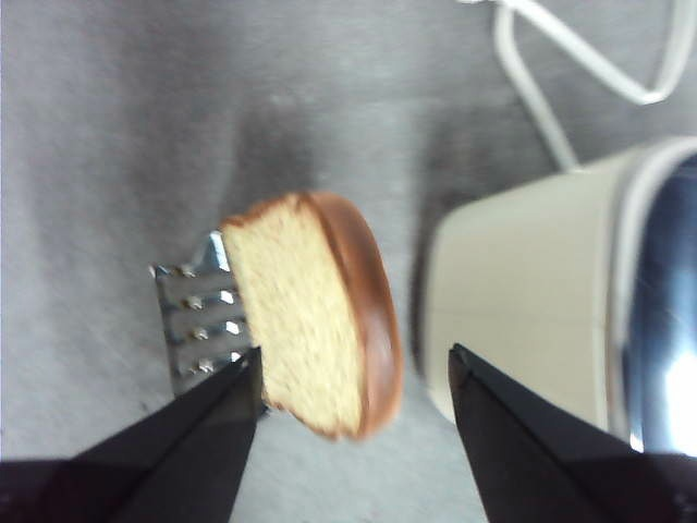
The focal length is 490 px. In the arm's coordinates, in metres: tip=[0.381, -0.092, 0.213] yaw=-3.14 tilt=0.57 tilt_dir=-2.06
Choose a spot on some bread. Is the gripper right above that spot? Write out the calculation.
Bread: pixel (316, 317)
Where the gripper would land: (297, 360)
Offset right in the image ~ 0.004 m
Offset up in the image ~ 0.018 m
Image right, in the arm's axes = (cos(yaw), sin(yaw)) = (cos(-3.14), sin(-3.14)) = (-1.000, -0.002)
Image up, in the arm's axes = (-sin(yaw), cos(yaw)) = (0.002, -1.000)
Move = offset right * image right + offset up * image up = 0.004 * (-1.000, -0.002) + 0.018 * (0.002, -1.000) = (-0.004, -0.018) m
Goal = tip + move = (0.381, -0.092) + (-0.004, -0.018) = (0.377, -0.110) m
Length of the move = sqrt((-0.004)**2 + (-0.018)**2) = 0.018 m
Lined up (within 0.02 m)? 0.018 < 0.02, so yes
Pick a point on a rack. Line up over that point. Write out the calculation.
Rack: pixel (197, 321)
Where the gripper would land: (297, 360)
Offset right in the image ~ -0.043 m
Offset up in the image ~ 0.018 m
Image right, in the arm's axes = (cos(yaw), sin(yaw)) = (cos(-3.14), sin(-3.14)) = (-1.000, -0.002)
Image up, in the arm's axes = (-sin(yaw), cos(yaw)) = (0.002, -1.000)
Move = offset right * image right + offset up * image up = -0.043 * (-1.000, -0.002) + 0.018 * (0.002, -1.000) = (0.043, -0.018) m
Goal = tip + move = (0.381, -0.092) + (0.043, -0.018) = (0.424, -0.110) m
Length of the move = sqrt(0.043**2 + (-0.018)**2) = 0.047 m
Lined up before the move (within 0.02 m)? 0.047 >= 0.02, so no
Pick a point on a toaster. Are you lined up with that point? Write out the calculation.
Toaster: pixel (546, 317)
Where the gripper would land: (297, 360)
Offset right in the image ~ 0.097 m
Offset up in the image ~ 0.018 m
Image right, in the arm's axes = (cos(yaw), sin(yaw)) = (cos(-3.14), sin(-3.14)) = (-1.000, -0.002)
Image up, in the arm's axes = (-sin(yaw), cos(yaw)) = (0.002, -1.000)
Move = offset right * image right + offset up * image up = 0.097 * (-1.000, -0.002) + 0.018 * (0.002, -1.000) = (-0.097, -0.018) m
Goal = tip + move = (0.381, -0.092) + (-0.097, -0.018) = (0.284, -0.110) m
Length of the move = sqrt((-0.097)**2 + (-0.018)**2) = 0.099 m
Lined up (within 0.02 m)? 0.099 >= 0.02, so no
